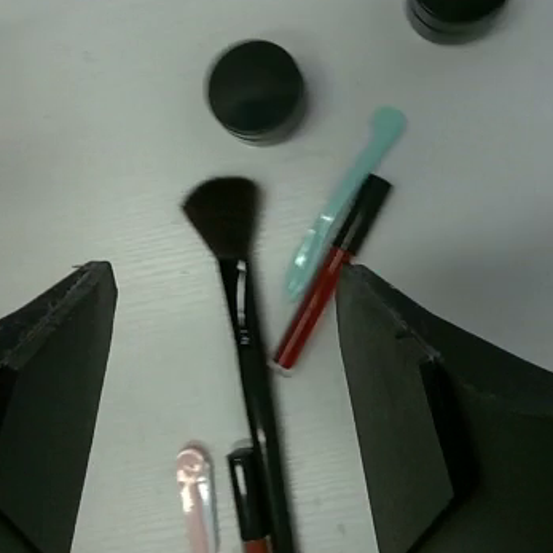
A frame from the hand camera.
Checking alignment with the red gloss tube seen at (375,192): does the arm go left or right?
That's right.
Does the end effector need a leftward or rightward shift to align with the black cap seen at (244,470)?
Right.
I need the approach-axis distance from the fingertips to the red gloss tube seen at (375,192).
Still 11.1 centimetres.
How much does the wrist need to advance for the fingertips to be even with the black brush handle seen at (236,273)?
It's 8.8 centimetres.
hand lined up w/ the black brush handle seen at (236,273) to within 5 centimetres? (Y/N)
N.
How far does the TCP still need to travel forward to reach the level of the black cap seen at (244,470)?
About 1.2 centimetres.
